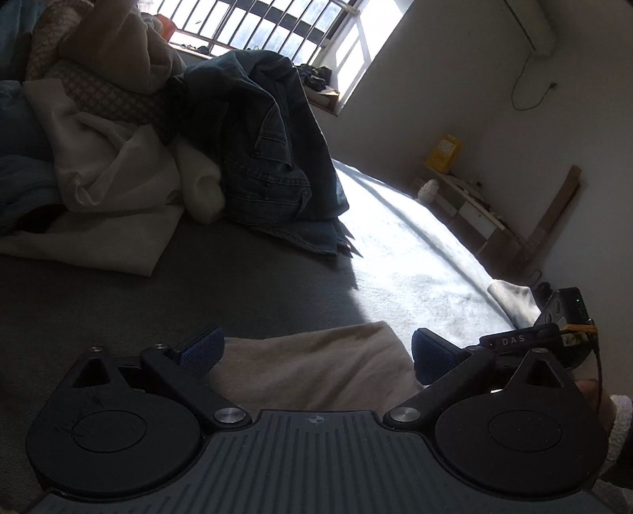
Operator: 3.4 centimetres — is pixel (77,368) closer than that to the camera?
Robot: No
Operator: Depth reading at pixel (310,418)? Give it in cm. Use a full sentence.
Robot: Relative to the camera, pixel (310,418) sits at a depth of 6.1 centimetres.
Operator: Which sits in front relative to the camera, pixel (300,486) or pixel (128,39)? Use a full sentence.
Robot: Between pixel (300,486) and pixel (128,39), the one that comes first in depth is pixel (300,486).
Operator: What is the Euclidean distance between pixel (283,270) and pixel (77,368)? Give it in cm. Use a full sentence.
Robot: Measured in 3D, the distance from pixel (283,270) to pixel (77,368) is 29.5 centimetres.
